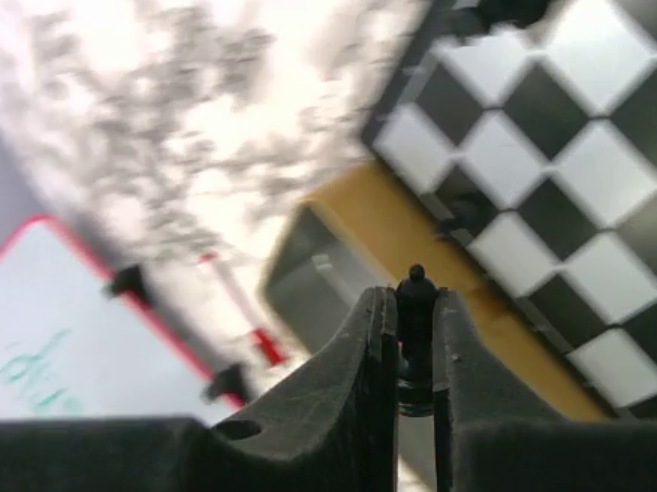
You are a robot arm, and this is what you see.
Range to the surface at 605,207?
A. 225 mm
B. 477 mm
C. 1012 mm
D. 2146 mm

A. 225 mm

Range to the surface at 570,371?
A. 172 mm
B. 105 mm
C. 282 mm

C. 282 mm

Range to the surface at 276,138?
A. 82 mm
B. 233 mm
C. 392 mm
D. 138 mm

C. 392 mm

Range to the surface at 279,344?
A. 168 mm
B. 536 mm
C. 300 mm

B. 536 mm

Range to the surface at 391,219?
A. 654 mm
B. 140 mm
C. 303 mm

C. 303 mm

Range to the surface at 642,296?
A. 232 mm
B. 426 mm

A. 232 mm

